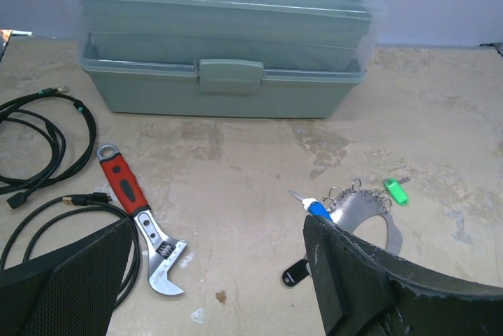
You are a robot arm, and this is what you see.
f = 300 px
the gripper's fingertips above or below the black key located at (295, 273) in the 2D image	Above.
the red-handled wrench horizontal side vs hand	Left.
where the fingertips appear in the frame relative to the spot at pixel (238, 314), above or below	Above.
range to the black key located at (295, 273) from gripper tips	30 cm.
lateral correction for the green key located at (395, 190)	Right.
